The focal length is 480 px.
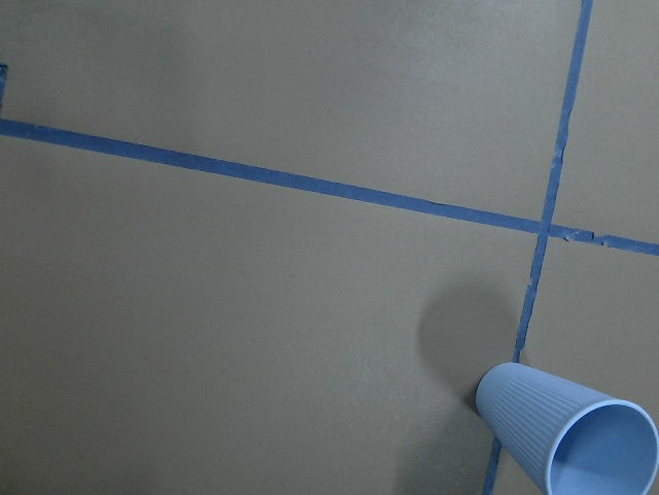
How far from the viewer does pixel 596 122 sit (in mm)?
388

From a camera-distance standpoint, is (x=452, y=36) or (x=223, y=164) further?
(x=452, y=36)

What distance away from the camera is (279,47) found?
1.078ft

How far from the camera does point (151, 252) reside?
324 mm

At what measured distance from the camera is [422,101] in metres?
0.355

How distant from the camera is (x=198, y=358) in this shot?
338 millimetres

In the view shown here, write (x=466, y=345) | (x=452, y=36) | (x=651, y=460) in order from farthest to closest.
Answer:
(x=466, y=345)
(x=452, y=36)
(x=651, y=460)

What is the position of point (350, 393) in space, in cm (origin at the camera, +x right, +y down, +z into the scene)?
(1.6, 10.9, 36.6)

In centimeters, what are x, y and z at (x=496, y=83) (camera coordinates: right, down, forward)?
(12.7, -12.8, 36.6)

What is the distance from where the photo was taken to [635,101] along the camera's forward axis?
39.4 centimetres

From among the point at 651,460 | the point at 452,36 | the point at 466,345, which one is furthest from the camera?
the point at 466,345

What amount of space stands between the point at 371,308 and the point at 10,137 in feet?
0.873

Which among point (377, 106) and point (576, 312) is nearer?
point (377, 106)

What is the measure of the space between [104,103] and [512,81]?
0.294m

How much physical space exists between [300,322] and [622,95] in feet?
1.049

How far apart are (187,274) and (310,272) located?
0.086 m

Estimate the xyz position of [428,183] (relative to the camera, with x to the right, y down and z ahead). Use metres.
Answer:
(0.075, -0.051, 0.362)

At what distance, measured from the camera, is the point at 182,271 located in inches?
13.00

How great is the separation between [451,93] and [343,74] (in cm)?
8.4

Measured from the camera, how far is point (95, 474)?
331 millimetres

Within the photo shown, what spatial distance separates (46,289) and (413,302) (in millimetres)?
256

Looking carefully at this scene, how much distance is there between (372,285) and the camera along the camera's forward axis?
36.1 cm

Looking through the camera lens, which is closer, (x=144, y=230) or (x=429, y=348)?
(x=144, y=230)
